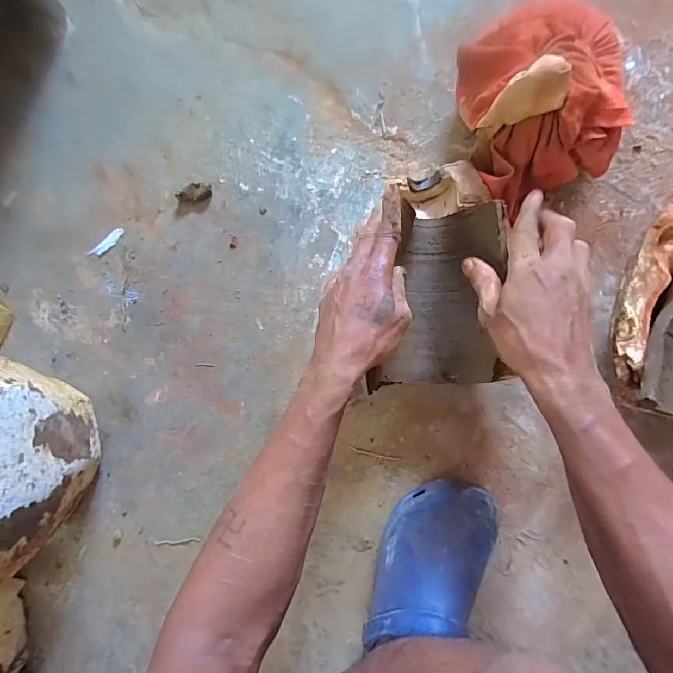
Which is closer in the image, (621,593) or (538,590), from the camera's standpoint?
(621,593)

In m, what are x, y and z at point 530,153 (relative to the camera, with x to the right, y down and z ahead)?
(0.202, -0.192, 0.433)

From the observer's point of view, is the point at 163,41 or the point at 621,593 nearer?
the point at 621,593

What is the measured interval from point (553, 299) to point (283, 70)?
455 mm

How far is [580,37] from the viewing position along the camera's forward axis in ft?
1.343

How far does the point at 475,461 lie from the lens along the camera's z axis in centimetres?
48.9

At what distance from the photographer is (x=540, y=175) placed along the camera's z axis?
1.444 ft

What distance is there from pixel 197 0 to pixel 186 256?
0.350 m

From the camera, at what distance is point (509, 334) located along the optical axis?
337mm

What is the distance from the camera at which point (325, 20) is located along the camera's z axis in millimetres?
535

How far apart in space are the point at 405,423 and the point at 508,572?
202mm

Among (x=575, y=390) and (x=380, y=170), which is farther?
(x=380, y=170)

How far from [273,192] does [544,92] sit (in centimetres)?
31.7

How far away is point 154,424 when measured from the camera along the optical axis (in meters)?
0.542

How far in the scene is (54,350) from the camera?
57.2cm

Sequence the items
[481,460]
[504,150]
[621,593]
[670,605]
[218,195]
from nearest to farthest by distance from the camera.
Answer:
[670,605] → [621,593] → [504,150] → [481,460] → [218,195]

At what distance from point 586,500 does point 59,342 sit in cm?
63.5

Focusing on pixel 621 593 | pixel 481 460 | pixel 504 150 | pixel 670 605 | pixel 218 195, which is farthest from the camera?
pixel 218 195

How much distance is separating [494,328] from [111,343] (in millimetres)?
485

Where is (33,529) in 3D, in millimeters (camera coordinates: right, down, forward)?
(-311, 198, 426)

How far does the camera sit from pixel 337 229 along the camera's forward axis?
52.5 cm

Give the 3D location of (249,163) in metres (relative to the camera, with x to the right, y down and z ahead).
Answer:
(-0.113, -0.227, 0.543)

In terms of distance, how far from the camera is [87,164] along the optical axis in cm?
56.9
